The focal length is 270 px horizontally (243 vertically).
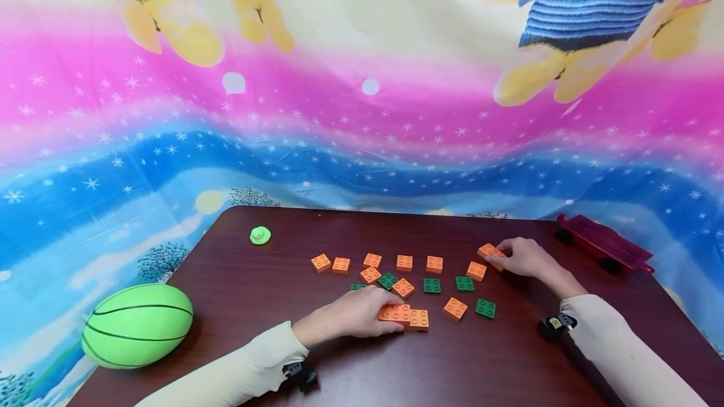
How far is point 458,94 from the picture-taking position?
16.65 inches

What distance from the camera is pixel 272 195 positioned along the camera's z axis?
0.715 metres

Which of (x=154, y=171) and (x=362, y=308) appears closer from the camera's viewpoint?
(x=362, y=308)

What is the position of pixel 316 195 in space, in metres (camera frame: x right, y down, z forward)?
(-0.128, -0.023, 0.686)

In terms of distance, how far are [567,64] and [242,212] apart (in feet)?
2.516

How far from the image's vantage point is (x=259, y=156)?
1.910 feet

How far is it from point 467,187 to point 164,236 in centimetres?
68.2

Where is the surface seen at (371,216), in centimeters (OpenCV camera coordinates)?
(1.0, 3.9, 72.5)

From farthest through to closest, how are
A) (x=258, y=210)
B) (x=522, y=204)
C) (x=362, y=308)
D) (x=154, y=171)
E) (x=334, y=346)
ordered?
(x=258, y=210), (x=522, y=204), (x=154, y=171), (x=334, y=346), (x=362, y=308)

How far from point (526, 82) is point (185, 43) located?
0.526 metres

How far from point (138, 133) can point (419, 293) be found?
639 mm

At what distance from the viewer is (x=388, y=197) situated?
652 mm

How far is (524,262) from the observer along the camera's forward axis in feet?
1.595

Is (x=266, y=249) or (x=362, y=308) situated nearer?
(x=362, y=308)

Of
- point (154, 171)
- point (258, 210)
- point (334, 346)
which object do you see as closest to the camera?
point (334, 346)

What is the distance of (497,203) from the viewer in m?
0.682

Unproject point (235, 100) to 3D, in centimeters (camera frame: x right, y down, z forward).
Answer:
(-24.4, -21.2, 50.1)

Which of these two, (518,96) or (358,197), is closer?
(518,96)

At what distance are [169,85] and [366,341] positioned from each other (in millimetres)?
630

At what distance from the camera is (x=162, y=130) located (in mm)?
553

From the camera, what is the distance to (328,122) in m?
0.505

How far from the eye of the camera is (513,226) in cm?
70.0

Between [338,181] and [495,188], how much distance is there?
1.237ft
